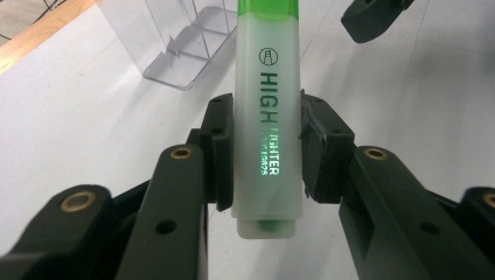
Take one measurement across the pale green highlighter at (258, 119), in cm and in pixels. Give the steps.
True span ≈ 2.1 cm
Opposite edges: (235, 119), (299, 119)
Span in pixels = 299 - 235 = 64 px
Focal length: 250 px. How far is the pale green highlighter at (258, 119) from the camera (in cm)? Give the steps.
Depth = focal length × true span / span in pixels = 250 × 2.1 / 64 = 8.2 cm
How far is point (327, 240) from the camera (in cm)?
15.4
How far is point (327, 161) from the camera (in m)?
0.07
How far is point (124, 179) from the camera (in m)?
0.19
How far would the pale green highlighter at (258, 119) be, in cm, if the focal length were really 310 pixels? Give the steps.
Depth = focal length × true span / span in pixels = 310 × 2.1 / 64 = 10.2 cm
